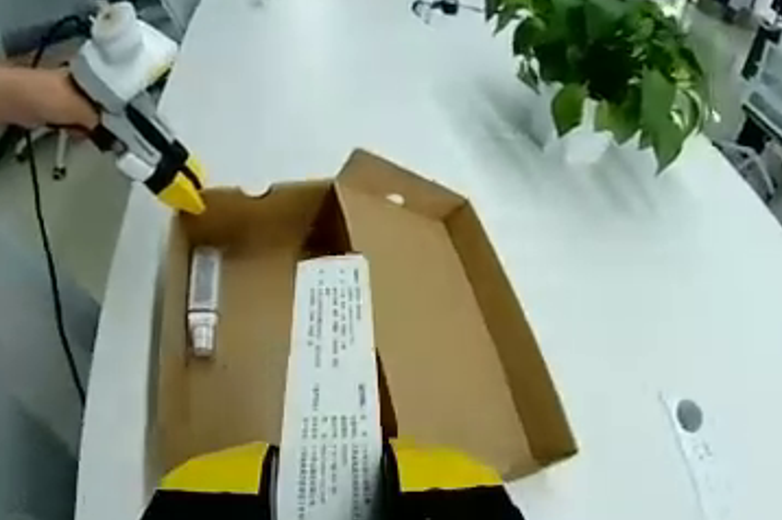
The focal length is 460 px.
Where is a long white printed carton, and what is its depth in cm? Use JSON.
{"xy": [330, 405], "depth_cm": 11.8}
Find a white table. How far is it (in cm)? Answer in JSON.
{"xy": [680, 276], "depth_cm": 49.5}
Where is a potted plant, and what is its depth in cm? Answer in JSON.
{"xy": [612, 55], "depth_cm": 47.6}
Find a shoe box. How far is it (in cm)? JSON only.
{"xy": [459, 328], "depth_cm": 39.7}
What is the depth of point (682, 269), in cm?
50.3
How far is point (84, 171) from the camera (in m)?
1.775
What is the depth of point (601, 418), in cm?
36.5
